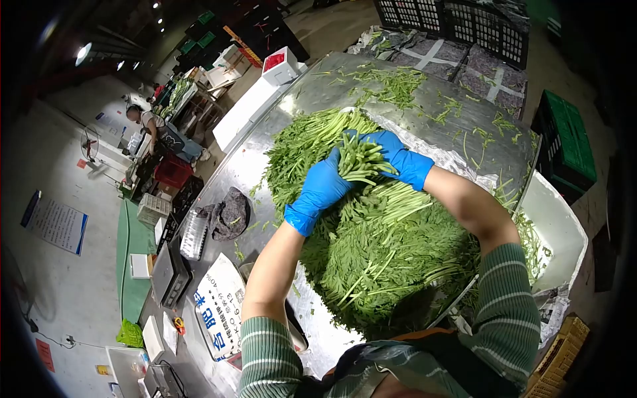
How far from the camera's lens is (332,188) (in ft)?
1.07

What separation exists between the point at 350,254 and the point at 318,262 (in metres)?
0.07

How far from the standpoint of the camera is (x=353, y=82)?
0.74 metres

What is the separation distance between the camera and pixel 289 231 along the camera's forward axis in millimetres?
315

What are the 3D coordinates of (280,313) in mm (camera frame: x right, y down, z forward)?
(-51, 175, 285)

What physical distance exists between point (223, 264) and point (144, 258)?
108.80 inches

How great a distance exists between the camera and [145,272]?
183.4cm

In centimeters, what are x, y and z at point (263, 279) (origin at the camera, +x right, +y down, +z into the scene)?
(-7.4, 11.8, 28.8)

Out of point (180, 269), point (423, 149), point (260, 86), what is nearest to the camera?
point (423, 149)

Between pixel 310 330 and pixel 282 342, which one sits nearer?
pixel 282 342

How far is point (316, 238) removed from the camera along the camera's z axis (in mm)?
413

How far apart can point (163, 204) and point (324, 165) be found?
149.11 inches

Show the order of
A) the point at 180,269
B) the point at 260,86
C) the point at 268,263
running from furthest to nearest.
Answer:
the point at 260,86
the point at 180,269
the point at 268,263

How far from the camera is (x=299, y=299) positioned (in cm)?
56.4

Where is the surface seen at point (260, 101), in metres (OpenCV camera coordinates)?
(-0.520, -1.016, 1.812)

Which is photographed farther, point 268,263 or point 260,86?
point 260,86

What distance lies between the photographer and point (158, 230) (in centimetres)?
270.6

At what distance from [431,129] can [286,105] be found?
676 millimetres

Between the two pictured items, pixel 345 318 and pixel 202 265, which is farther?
pixel 202 265

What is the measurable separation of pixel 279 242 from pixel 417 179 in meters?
0.23

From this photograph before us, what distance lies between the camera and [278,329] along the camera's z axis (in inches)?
9.52

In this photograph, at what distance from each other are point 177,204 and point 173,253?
7.033 ft

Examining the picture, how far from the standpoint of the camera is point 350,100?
720 millimetres
